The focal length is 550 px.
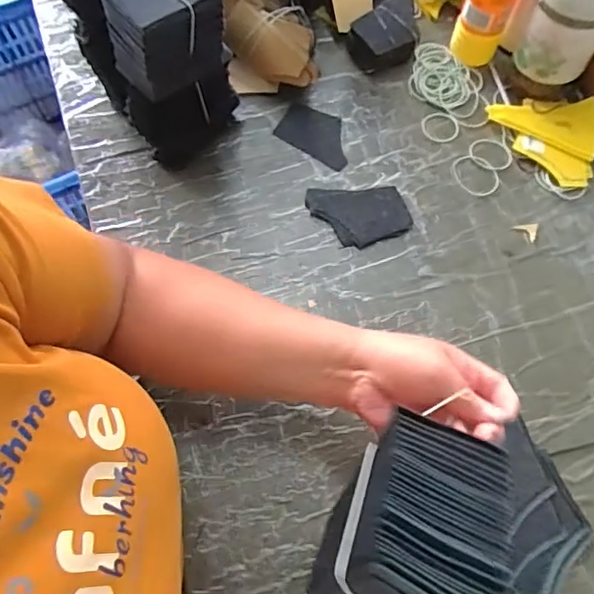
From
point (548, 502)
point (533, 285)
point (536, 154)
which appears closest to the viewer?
point (548, 502)

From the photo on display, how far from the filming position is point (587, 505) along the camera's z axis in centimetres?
46.7

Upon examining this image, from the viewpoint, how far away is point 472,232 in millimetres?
580

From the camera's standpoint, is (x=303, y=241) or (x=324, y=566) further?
(x=303, y=241)

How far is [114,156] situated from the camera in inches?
23.23

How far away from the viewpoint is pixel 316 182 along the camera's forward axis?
59.4 cm

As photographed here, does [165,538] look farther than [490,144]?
No

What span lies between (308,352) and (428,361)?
0.085 m

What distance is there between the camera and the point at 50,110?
110.3cm

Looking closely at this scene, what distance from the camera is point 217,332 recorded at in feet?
1.349

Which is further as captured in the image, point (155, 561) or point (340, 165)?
point (340, 165)

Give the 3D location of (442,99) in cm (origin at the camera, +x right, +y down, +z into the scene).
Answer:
(17.0, -23.0, 64.4)

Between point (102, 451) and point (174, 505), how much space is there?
0.223 ft

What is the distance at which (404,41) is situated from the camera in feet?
2.099

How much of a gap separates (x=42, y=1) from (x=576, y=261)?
0.700m

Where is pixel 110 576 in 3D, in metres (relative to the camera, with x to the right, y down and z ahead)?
(-0.095, 0.142, 0.281)

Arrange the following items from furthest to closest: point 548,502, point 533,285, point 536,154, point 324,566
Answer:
point 536,154, point 533,285, point 548,502, point 324,566

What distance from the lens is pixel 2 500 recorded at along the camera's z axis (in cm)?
24.2

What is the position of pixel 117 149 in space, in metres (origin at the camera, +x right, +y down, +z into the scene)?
(-0.193, -0.159, 0.594)

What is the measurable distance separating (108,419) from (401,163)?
43.4 cm

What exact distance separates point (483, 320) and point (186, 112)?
0.355 m

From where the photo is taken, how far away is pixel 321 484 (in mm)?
467

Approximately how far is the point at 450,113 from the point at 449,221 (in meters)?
0.143
